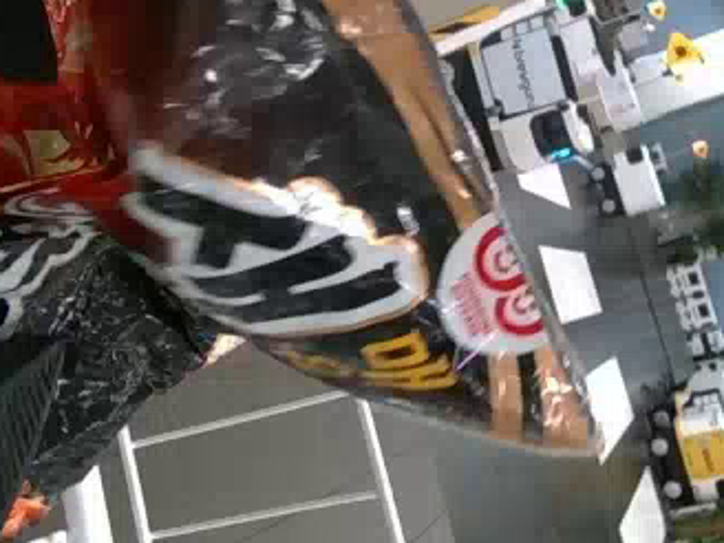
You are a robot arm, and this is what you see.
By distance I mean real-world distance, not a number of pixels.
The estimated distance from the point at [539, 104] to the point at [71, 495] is 3.6 m.
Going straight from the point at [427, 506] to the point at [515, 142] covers 3.0 m.
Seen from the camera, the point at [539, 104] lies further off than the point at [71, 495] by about 3.5 m.
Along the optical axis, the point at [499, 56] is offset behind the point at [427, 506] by 2.8 m.
